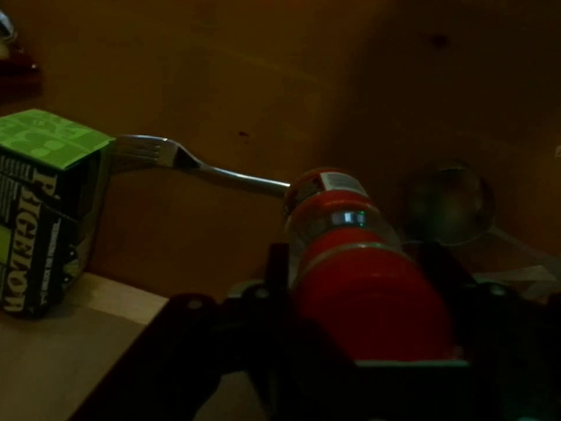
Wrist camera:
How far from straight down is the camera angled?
22 degrees
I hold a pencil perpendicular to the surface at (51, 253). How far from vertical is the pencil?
13 degrees
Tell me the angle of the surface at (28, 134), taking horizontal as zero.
89 degrees
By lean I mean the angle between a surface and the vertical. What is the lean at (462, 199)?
82 degrees
